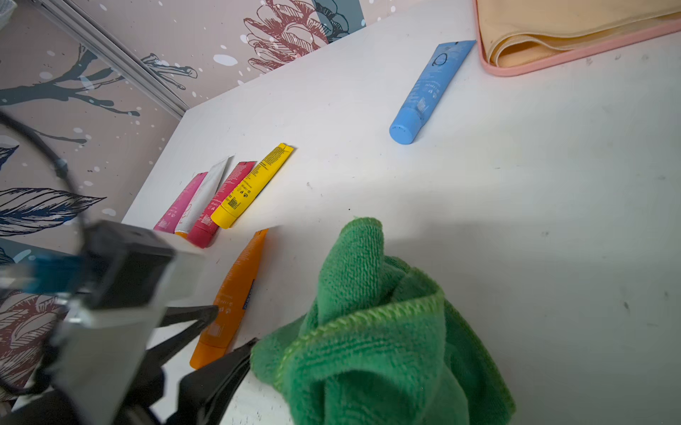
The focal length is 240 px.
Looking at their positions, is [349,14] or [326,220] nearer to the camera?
[326,220]

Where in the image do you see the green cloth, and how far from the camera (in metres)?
[368, 330], 0.060 metres

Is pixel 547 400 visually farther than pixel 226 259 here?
No

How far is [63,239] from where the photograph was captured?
0.549 meters

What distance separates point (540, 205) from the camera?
163mm

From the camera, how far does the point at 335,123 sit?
29.2cm

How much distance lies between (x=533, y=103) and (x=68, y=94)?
868 millimetres

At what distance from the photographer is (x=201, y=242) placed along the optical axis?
0.332 metres

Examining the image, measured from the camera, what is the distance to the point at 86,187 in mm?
581

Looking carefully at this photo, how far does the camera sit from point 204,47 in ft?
1.738

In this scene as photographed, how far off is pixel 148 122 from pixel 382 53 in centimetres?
70.4

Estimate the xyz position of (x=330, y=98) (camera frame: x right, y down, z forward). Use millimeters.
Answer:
(-13, -140, 316)

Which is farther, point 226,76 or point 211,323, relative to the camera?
point 226,76

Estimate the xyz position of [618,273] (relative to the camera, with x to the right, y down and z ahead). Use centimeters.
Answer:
(15.9, 3.3, 13.5)

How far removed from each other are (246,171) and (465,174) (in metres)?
0.294

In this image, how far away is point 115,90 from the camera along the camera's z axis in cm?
60.6

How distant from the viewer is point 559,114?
0.177 meters

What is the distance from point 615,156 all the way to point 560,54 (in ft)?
0.294
